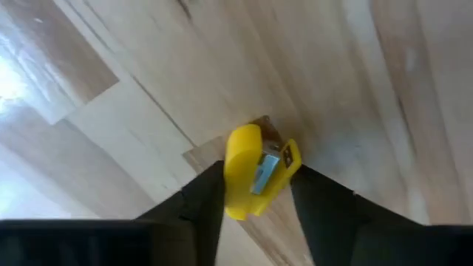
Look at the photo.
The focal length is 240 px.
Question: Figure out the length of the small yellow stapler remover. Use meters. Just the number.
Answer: 0.034

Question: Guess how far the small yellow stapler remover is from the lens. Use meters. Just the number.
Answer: 0.082

